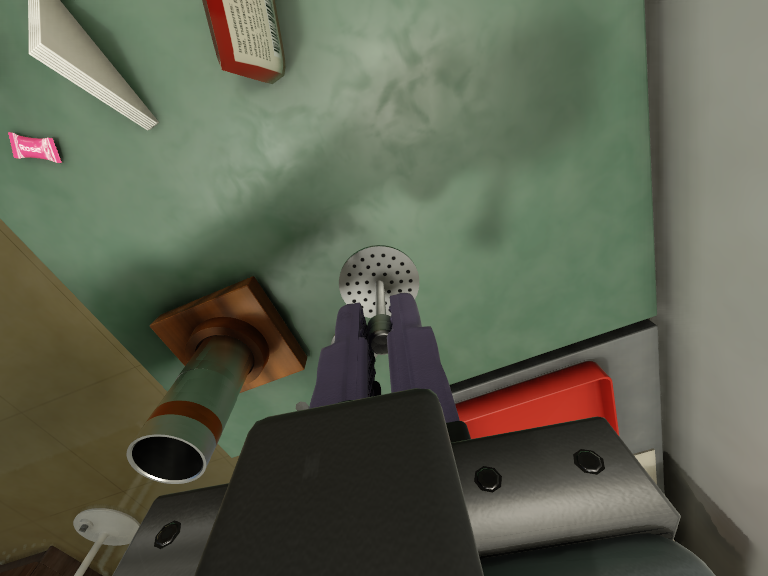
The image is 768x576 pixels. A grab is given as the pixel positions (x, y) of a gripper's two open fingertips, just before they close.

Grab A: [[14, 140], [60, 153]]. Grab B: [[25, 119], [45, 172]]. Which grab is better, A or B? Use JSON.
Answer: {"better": "B", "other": "slips"}

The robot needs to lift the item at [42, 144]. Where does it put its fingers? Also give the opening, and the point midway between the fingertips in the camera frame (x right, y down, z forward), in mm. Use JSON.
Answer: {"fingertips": [[28, 121], [43, 171]], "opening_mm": 41, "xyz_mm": [-304, -123, 299]}

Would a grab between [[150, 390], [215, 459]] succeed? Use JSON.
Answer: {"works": true}

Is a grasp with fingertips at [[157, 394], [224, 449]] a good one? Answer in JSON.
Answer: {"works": true}

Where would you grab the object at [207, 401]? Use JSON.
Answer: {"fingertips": [[128, 416], [241, 427]]}

